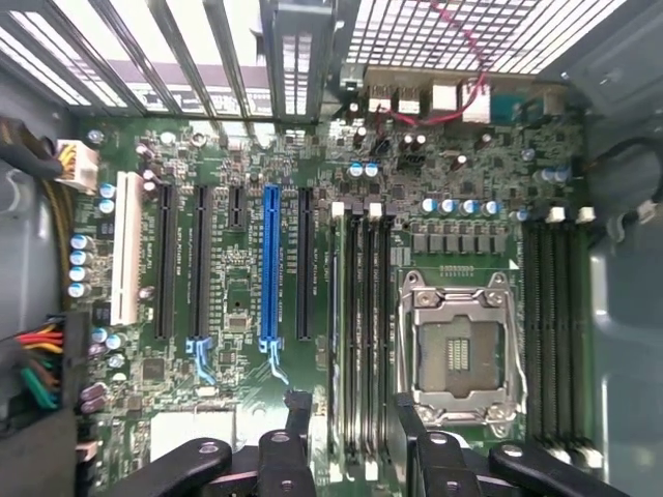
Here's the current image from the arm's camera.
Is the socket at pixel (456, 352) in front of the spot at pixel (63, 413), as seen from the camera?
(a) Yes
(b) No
(b) No
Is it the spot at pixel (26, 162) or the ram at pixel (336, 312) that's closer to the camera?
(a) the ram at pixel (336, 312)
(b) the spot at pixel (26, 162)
(b) the spot at pixel (26, 162)
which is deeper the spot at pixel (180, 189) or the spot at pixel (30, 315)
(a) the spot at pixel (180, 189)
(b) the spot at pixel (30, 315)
(a) the spot at pixel (180, 189)
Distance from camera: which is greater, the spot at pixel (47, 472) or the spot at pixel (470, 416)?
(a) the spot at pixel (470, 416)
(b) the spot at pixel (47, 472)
(a) the spot at pixel (470, 416)
